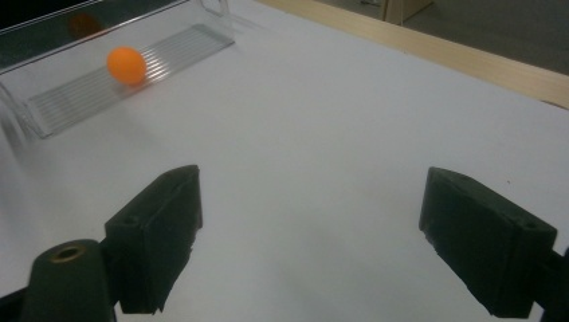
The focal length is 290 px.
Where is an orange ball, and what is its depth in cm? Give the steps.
Position in the image: (125, 59)
Opposite edges: (126, 47), (126, 83)
Size in the image = 83 - 47 = 36 px
Real size: about 3.9 cm
Depth = focal length * real size / size in the image = 290 * 3.9 / 36 = 31.4 cm
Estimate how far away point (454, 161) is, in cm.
23.9
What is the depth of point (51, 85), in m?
0.352
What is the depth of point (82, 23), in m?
0.342
